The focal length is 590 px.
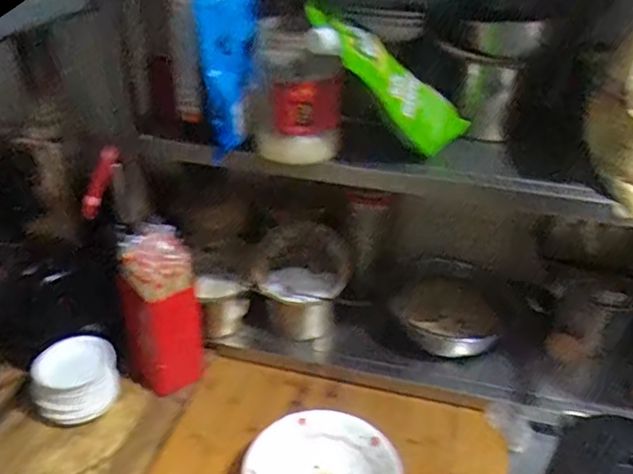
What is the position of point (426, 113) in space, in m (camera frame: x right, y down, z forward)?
(0.130, -0.147, 0.702)

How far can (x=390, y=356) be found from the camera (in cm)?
88.6

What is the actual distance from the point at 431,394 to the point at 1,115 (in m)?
0.958

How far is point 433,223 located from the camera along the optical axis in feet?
2.940

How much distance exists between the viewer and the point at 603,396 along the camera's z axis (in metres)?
0.918

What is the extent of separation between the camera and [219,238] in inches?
37.04

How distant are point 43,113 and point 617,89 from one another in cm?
88.5

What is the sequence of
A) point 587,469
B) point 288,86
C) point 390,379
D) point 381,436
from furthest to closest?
point 390,379
point 381,436
point 288,86
point 587,469

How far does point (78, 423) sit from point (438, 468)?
48.5 cm

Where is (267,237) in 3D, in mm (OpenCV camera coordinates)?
(-78, 1, 942)

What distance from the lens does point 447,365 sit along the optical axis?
0.877m

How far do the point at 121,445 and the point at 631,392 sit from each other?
73.4 centimetres

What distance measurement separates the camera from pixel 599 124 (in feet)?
2.470

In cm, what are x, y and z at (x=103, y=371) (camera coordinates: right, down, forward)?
(-28.9, 18.3, 80.2)

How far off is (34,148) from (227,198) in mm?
367

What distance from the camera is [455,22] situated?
28.29 inches

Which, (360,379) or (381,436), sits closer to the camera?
(381,436)

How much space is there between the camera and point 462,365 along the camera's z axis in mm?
877

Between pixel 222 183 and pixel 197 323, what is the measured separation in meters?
0.224

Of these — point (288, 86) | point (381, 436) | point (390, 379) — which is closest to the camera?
point (288, 86)

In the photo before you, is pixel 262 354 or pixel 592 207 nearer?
pixel 592 207

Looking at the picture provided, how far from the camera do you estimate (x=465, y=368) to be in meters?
0.875

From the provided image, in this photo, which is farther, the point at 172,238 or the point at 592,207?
the point at 172,238
